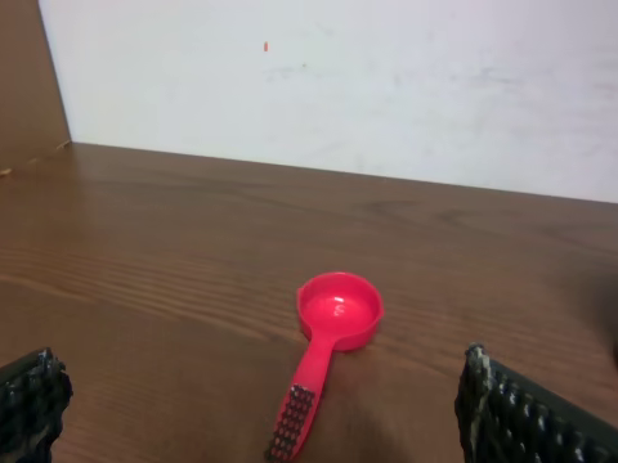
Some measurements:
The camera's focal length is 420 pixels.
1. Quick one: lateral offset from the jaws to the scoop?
2 inches right.
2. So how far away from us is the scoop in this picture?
13 inches.
